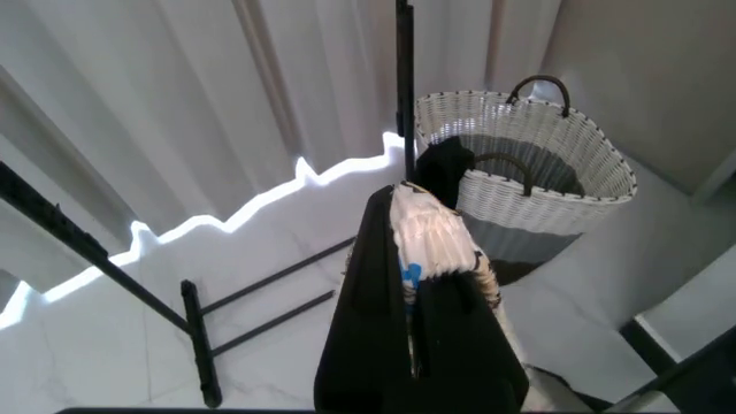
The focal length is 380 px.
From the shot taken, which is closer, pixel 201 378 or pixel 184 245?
pixel 201 378

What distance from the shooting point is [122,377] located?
103.7cm

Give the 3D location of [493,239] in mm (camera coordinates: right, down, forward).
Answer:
(314, 76, 908)

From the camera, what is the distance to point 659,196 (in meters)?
1.261

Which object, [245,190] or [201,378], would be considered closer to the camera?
[201,378]

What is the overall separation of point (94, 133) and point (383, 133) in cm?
84.6

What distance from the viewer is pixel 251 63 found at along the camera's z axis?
986 mm

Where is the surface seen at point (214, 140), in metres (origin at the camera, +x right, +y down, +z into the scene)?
(-0.437, -0.197, 1.083)

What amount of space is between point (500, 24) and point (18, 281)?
1.751m

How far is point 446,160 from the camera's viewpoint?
729 millimetres

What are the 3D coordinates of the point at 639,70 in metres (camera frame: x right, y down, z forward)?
(0.932, -0.468, 1.251)

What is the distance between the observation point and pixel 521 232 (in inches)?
33.84

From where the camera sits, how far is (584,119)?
0.866 metres

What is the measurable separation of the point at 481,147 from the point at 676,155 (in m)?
0.723

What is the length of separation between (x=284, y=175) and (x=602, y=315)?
1.058m

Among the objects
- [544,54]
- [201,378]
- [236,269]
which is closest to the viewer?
[201,378]

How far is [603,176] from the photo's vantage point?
847 millimetres

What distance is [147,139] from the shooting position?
997 millimetres

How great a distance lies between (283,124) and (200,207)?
37.4 cm

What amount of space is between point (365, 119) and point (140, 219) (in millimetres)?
779

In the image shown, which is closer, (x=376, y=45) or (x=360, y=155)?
(x=376, y=45)

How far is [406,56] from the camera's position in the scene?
0.729 metres

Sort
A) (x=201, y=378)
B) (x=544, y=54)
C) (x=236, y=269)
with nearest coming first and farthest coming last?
(x=201, y=378) → (x=236, y=269) → (x=544, y=54)
